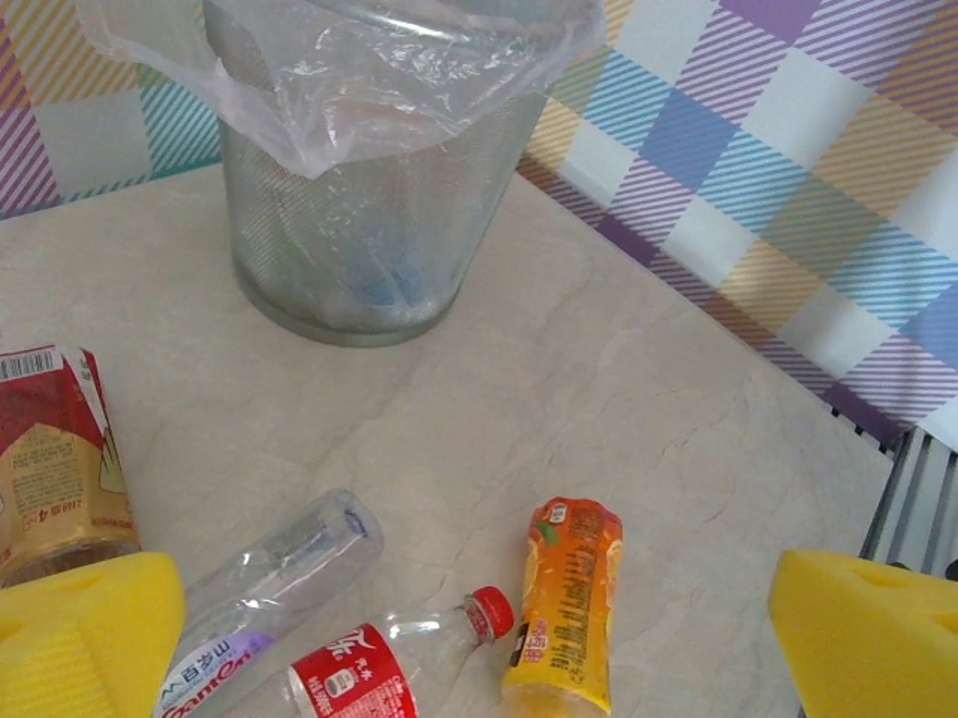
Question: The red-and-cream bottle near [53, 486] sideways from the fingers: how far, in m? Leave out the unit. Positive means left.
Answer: 0.221

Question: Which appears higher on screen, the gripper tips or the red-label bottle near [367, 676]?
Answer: the gripper tips

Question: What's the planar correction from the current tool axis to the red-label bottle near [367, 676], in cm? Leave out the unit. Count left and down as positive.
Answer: [5.2, 19.9]

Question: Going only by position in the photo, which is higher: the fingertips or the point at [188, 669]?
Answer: the fingertips

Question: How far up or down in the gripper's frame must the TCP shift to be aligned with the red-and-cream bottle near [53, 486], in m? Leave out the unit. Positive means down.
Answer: 0.123

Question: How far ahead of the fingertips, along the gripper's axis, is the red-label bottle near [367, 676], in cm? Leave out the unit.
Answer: 12.6

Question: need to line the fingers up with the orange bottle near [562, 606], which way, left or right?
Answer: right

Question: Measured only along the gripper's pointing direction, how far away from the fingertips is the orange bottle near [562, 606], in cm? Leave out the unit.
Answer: 18.1

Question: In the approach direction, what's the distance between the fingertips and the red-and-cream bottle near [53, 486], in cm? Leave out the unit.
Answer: 18.0

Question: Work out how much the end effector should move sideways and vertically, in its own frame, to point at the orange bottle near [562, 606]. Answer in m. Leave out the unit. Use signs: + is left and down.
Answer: [-0.054, 0.212]

